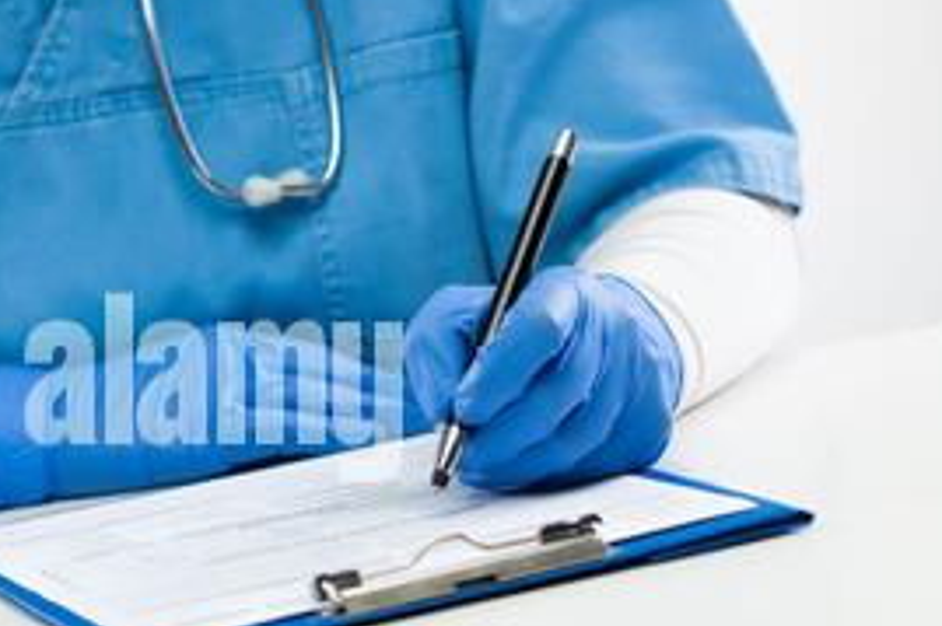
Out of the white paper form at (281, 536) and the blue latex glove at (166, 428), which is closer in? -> the white paper form
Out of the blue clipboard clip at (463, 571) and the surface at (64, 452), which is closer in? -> the blue clipboard clip at (463, 571)
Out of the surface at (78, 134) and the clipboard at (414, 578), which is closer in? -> the clipboard at (414, 578)
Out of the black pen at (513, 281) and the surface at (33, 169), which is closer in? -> the black pen at (513, 281)
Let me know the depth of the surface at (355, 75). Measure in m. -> 1.190 m
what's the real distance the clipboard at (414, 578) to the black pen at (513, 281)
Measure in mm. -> 165 mm
